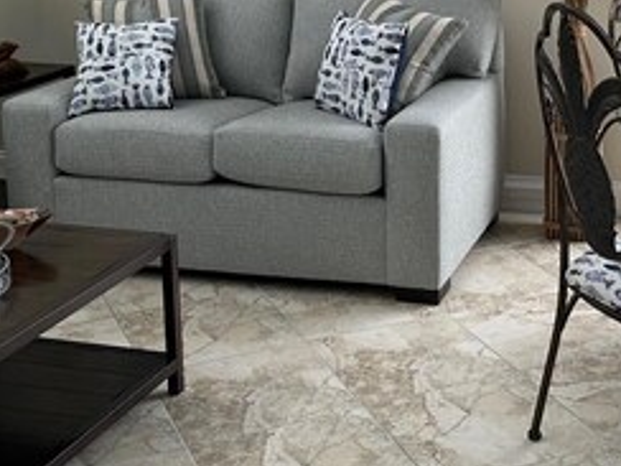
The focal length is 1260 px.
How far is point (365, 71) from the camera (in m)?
4.062
